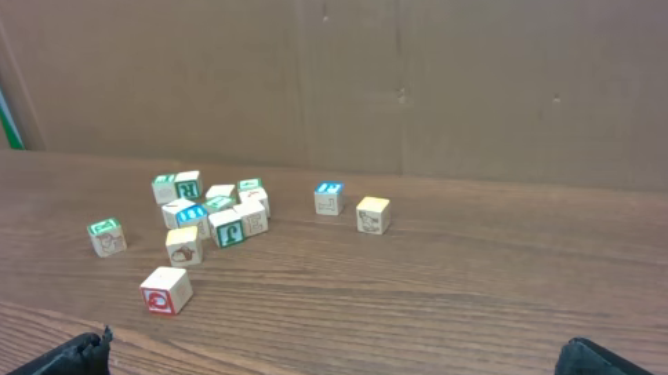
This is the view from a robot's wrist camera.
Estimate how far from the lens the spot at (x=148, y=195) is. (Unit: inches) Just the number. 25.9
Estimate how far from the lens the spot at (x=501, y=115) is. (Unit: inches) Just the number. 22.3
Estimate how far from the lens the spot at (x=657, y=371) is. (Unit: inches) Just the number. 11.8
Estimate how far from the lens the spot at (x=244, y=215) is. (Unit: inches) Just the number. 20.0
